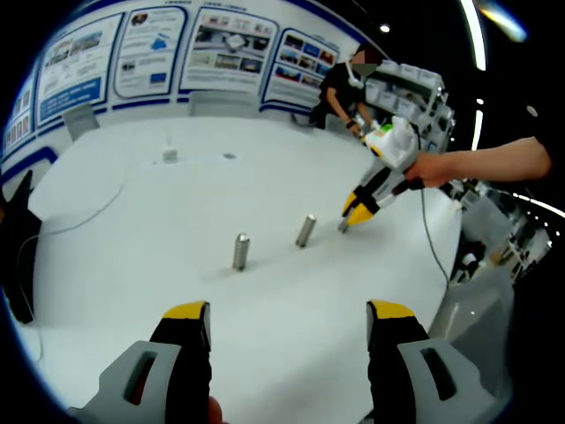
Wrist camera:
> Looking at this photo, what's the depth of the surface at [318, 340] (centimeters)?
18.0 cm.
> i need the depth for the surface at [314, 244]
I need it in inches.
12.1 in.
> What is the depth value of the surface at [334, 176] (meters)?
0.579 m.
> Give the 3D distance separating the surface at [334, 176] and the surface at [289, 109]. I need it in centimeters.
214.1 cm.
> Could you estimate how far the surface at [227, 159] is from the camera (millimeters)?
474 mm.
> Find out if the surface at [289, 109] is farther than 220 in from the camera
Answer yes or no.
No.
